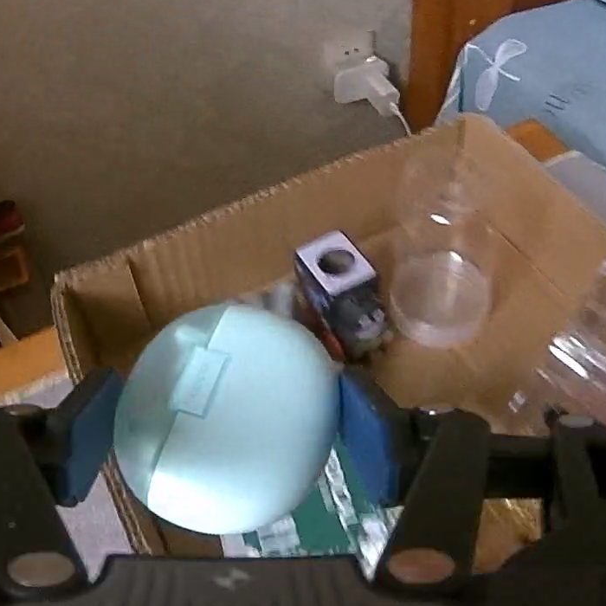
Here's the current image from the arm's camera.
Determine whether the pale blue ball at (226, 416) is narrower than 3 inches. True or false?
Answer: true
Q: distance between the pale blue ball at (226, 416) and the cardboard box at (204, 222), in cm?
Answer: 18.2
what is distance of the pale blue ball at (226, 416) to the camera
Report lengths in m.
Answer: 0.134
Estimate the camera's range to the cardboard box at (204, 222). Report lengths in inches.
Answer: 12.2
